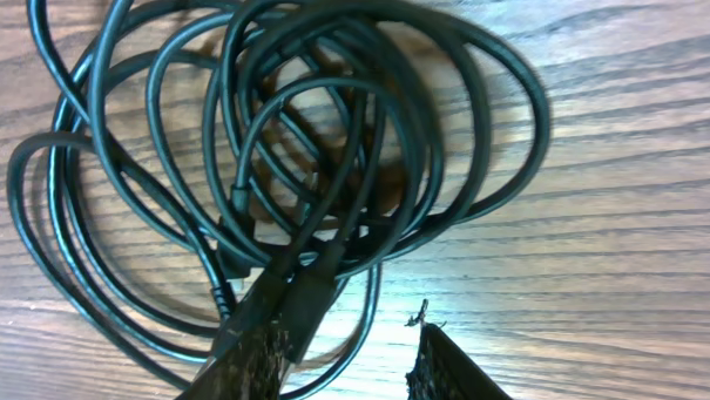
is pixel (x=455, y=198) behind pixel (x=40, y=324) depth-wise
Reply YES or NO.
NO
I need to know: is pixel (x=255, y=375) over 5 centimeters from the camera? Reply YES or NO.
YES
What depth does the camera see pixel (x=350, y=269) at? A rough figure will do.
13 centimeters
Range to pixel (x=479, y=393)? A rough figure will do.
6 centimeters
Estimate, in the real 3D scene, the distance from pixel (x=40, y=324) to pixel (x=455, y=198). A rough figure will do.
21 centimeters
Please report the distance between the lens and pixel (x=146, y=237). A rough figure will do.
16 centimeters
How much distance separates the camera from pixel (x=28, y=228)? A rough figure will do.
16 centimeters
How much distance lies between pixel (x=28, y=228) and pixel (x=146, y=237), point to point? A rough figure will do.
5 centimeters
